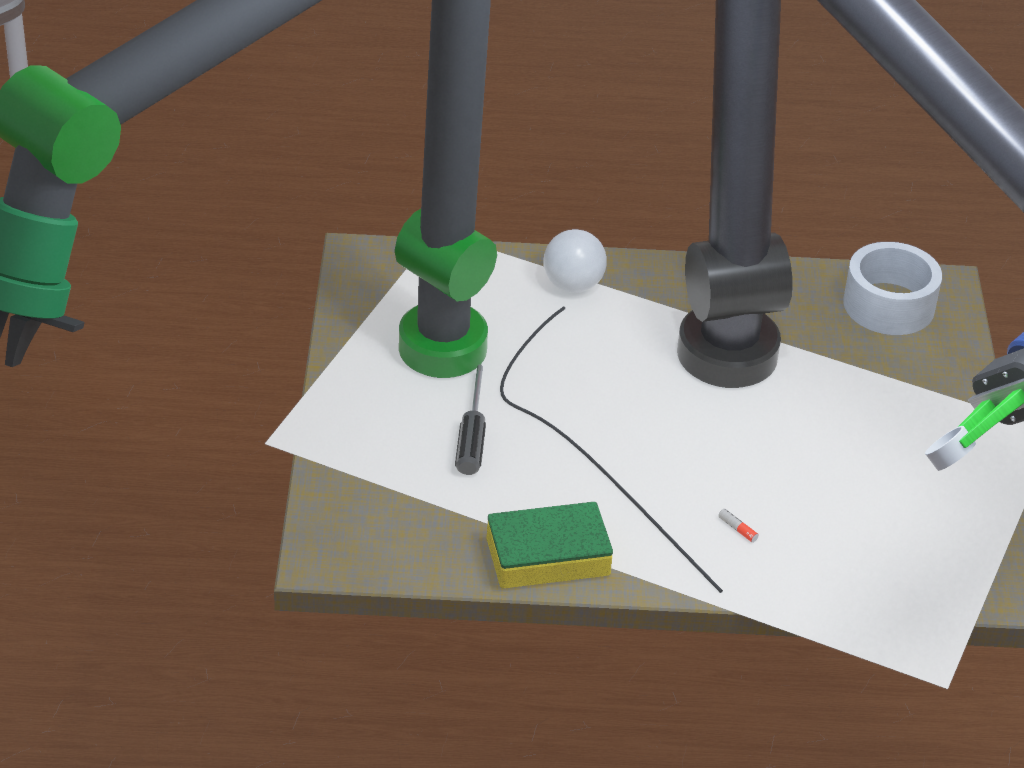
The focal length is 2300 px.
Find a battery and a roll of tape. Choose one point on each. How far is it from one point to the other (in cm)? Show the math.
Battery: pixel (738, 525), depth ≈ 217.6 cm
Roll of tape: pixel (891, 305), depth ≈ 238.6 cm
Gap across the image ≈ 28.0 cm
Depth gap = 238.6 − 217.6 = 21.0 cm
Total distance = √(gap across the image² + depth gap²) = √(28.0² + 21.0²) = 35.0 cm
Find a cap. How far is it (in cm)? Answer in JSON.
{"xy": [948, 449], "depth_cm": 182.2}
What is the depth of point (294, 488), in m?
2.200
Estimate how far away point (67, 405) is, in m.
3.374
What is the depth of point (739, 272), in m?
2.261
